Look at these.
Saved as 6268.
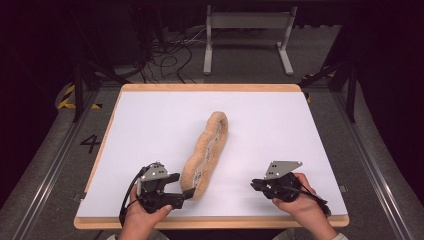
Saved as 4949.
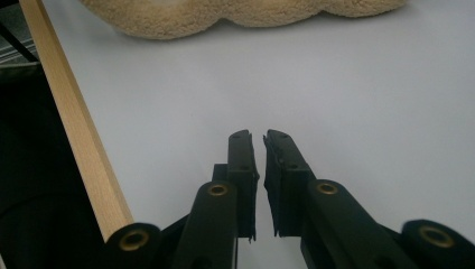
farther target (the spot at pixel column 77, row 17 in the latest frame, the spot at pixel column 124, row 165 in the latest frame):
the spot at pixel column 77, row 17 in the latest frame
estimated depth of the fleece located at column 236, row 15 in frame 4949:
19.8 centimetres
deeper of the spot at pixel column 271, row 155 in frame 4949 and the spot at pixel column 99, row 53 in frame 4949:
the spot at pixel column 99, row 53 in frame 4949
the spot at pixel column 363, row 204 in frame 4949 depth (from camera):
15.3 centimetres
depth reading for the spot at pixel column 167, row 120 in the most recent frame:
17.4 centimetres
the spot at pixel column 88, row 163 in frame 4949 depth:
17.4 centimetres
